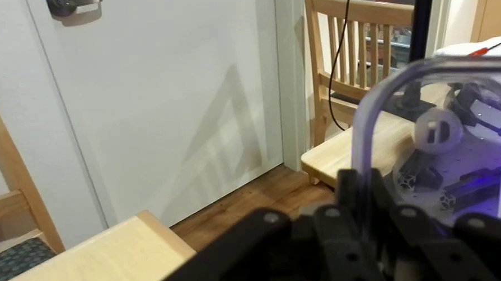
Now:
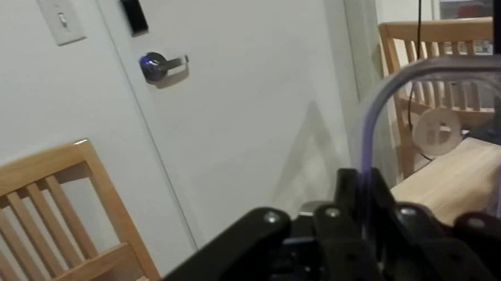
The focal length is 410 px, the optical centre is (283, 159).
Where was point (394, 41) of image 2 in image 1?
[318, 14]
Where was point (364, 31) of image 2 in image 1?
[289, 0]
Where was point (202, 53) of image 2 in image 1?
out of view
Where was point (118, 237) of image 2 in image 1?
[8, 185]
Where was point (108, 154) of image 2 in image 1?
[0, 91]
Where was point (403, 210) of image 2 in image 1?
on the gripper
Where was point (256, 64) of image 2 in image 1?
[177, 16]
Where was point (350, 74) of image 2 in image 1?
[272, 41]
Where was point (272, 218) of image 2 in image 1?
on the gripper
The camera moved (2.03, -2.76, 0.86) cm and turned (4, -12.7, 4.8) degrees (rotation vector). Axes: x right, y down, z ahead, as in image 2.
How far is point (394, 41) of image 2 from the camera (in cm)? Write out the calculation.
Match in image 1: (318, 14)
Lens distortion: small
With the camera's turn undone = (318, 14) rotated by (-4, 12.7, -4.8) degrees = (399, 34)
Shift in y = 34 - 41 = -7 px, too small to triangulate
Depth by eye ≈ 154.0 cm
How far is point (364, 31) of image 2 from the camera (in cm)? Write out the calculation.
Match in image 1: (289, 0)
Lens distortion: small
With the camera's turn undone = (289, 0) rotated by (-4, 12.7, -4.8) degrees = (368, 25)
Shift in y = 25 - 31 = -6 px, too small to triangulate
Depth by eye ≈ 166.4 cm
